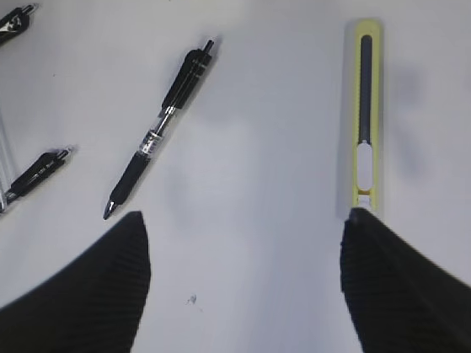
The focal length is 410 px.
lateral correction for the knife near [363, 138]	0.075m right.
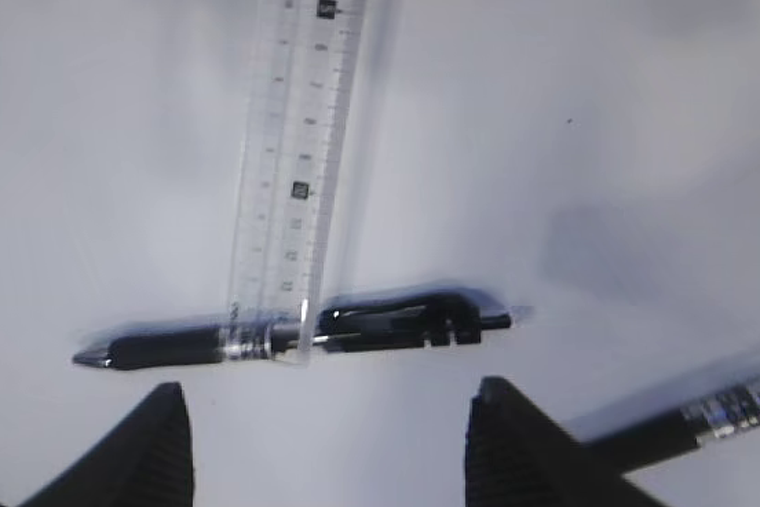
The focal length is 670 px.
lateral correction for the black pen near [362, 332]	0.013m right.
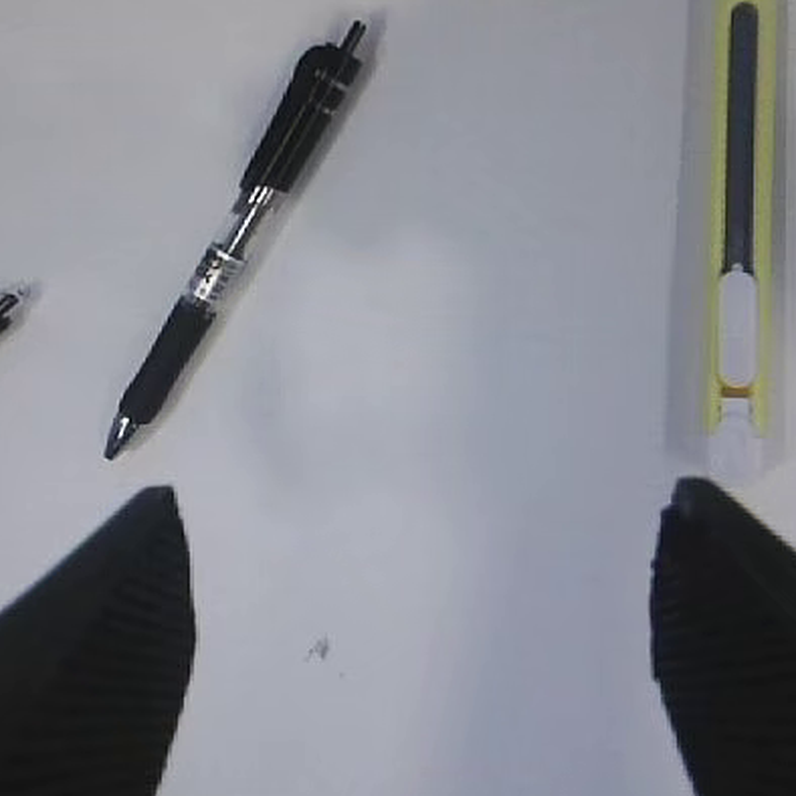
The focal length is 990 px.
lateral correction for the knife near [742, 221]	0.083m right.
